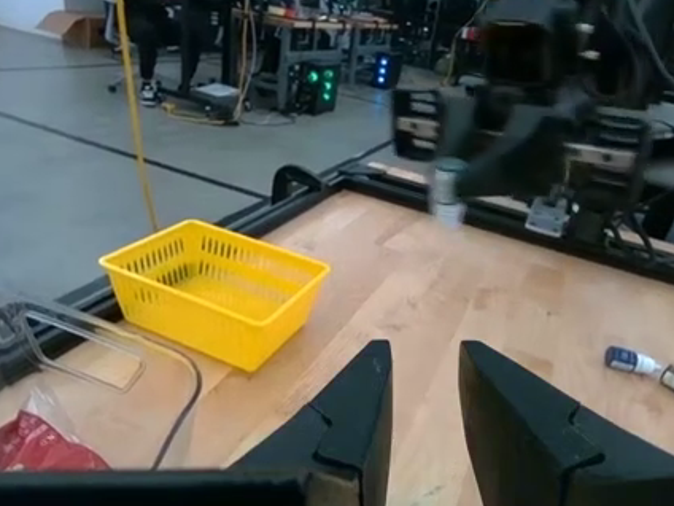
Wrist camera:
Which way should the camera turn, right or left, for the yellow basket at (224, 269) to leave the frame before whatever is at the centre of the current view does?
[a] left
[b] right
Answer: b
Turning the photo 90 degrees so its left edge becomes the bottom, would the red popcorn packet at (27, 446) be above or below the gripper?
[a] above
[b] below
Answer: b
